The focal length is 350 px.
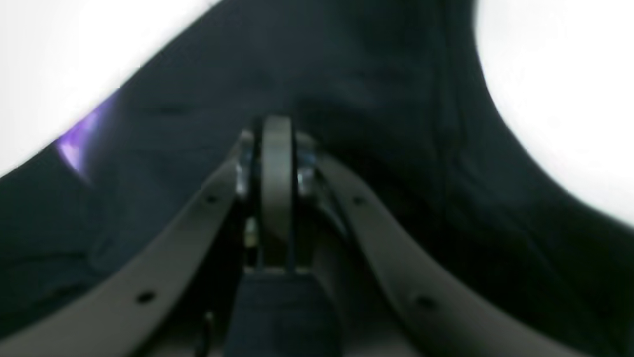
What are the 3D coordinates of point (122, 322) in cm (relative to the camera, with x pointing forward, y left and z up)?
(5.0, 2.9, -2.2)

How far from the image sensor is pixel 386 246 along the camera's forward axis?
7.1cm

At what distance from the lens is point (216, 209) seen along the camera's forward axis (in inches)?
3.15

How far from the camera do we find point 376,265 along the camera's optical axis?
0.07 metres

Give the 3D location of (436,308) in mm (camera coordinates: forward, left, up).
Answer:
(59, -19, -21)

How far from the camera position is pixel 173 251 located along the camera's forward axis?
0.219 feet

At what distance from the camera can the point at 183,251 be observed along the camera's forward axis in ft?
0.22

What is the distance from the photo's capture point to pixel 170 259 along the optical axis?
0.211 ft

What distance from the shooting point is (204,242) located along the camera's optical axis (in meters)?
0.07

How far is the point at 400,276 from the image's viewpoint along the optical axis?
0.212 feet

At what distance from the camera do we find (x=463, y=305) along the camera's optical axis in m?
0.06

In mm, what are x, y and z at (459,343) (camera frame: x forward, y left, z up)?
(53, -20, -24)
